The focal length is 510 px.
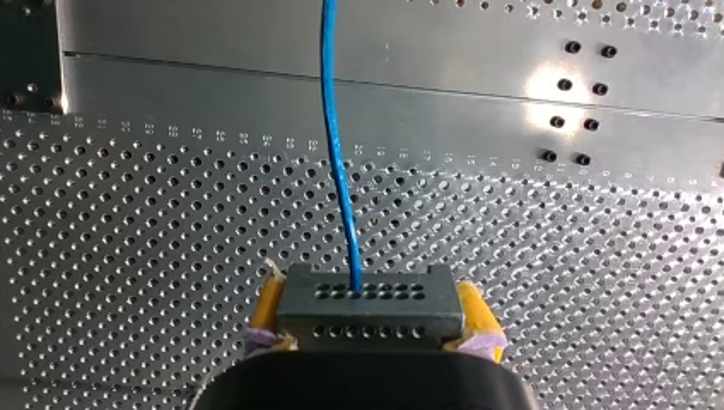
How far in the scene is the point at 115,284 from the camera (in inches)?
19.11

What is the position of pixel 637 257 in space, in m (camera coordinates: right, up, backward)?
(0.256, -0.035, -0.483)

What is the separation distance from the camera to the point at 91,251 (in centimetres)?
47.5

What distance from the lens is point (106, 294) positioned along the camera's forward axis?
0.49m

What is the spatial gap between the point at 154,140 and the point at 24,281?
0.19 metres

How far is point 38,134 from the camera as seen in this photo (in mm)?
441

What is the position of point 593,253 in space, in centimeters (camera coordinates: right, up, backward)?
(21.3, -3.2, -48.0)

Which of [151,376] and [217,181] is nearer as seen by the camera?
[217,181]

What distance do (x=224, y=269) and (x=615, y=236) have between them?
36.3 centimetres

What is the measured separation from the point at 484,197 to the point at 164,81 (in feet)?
0.96

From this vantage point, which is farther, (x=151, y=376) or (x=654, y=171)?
(x=151, y=376)

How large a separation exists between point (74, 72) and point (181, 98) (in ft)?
0.29

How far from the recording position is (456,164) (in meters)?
0.45

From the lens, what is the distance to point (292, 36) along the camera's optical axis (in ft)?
1.37

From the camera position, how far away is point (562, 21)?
0.42 metres

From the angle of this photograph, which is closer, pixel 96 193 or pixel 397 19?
pixel 397 19

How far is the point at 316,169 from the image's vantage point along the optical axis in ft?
1.49
